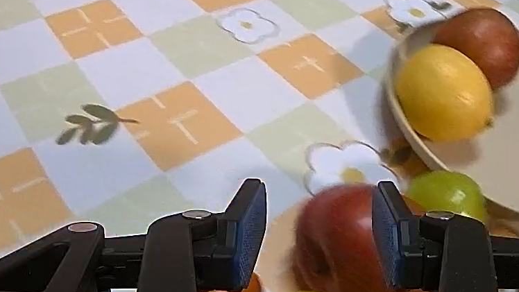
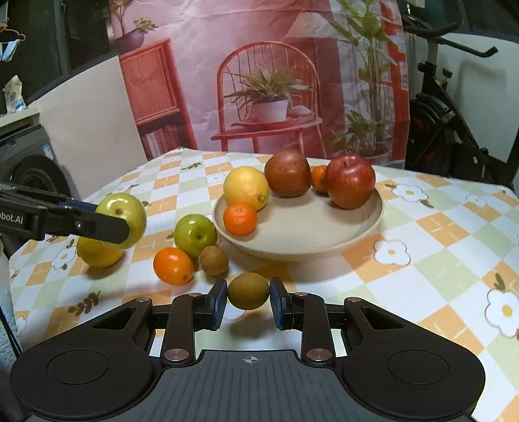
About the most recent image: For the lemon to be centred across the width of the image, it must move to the right.
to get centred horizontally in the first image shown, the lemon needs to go left.
